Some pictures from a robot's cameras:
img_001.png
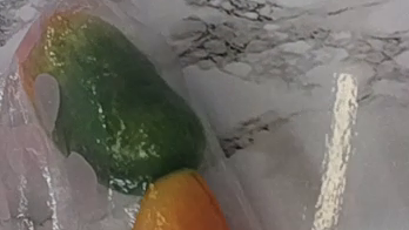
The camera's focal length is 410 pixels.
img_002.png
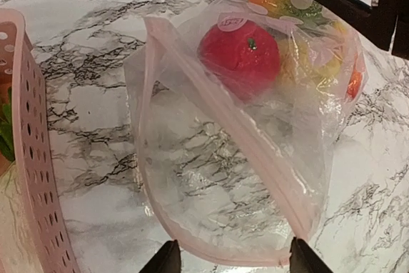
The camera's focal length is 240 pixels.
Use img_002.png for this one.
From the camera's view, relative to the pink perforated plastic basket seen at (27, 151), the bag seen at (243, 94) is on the right.
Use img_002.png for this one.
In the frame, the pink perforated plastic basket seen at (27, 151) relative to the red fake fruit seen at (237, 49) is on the left.
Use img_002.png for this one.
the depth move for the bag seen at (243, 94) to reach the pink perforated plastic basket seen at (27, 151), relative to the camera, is closer
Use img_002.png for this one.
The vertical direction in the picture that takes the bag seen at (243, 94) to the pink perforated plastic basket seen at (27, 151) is down.
